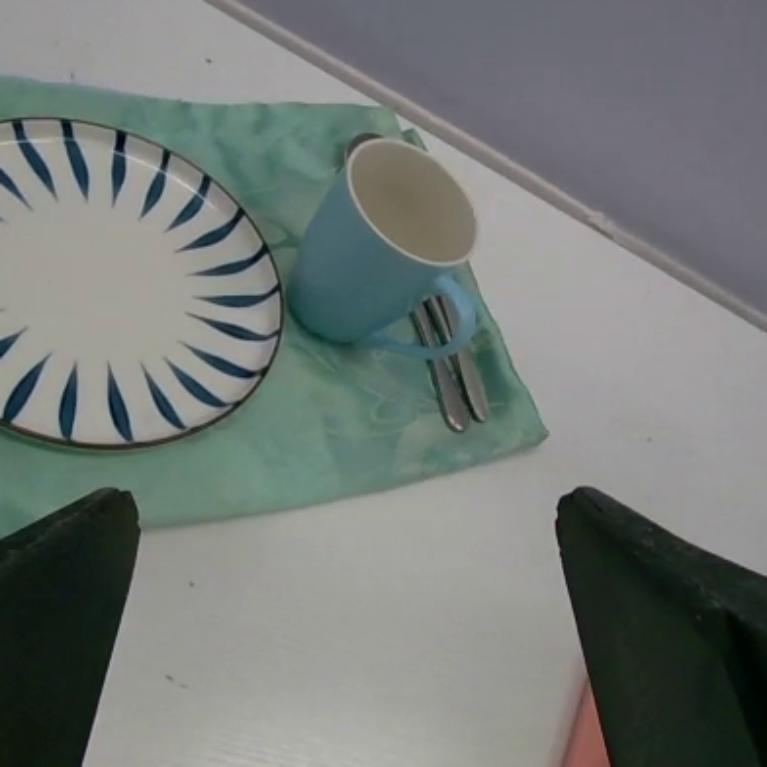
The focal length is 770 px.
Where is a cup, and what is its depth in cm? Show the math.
Location: (413, 204)
Edge pixels: (374, 347), (410, 145)
Apparent span = √((410 − 374)² + (347 − 145)²) = 205 px
Real span ≈ 11.5 cm
Depth = focal length × real span ÷ apparent span = 770 × 11.5 ÷ 205 = 43.2 cm
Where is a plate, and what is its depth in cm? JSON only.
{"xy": [73, 282], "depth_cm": 39.3}
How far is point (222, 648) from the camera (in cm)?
35.5
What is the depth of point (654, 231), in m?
0.697
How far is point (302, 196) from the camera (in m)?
0.497
